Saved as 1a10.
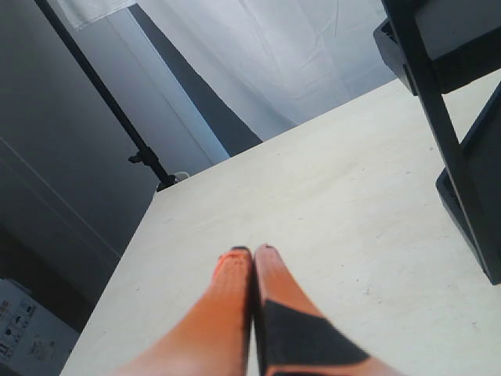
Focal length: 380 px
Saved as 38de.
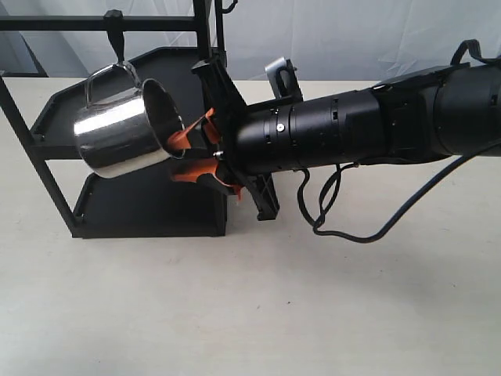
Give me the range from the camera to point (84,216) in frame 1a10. 132.2 centimetres
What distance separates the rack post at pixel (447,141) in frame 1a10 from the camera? 24.6 centimetres
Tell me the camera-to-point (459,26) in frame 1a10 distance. 24.7 centimetres
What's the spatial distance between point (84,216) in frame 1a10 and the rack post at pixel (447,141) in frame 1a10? 128.7 centimetres
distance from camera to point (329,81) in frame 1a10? 84.9 centimetres
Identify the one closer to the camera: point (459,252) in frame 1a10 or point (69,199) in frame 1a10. point (459,252) in frame 1a10
